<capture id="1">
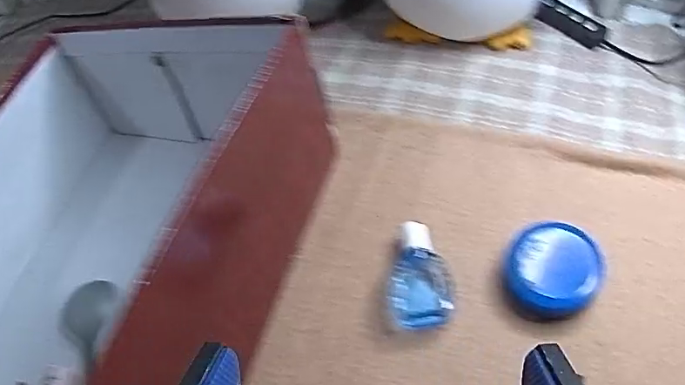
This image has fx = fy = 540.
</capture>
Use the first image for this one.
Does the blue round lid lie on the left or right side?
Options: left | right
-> right
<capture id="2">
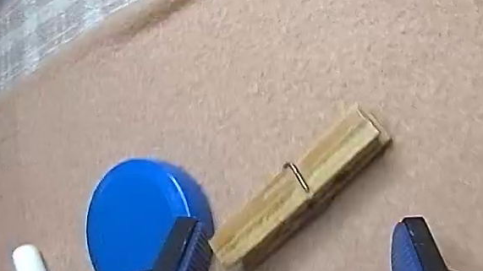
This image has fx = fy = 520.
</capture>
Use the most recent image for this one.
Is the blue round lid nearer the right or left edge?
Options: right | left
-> left
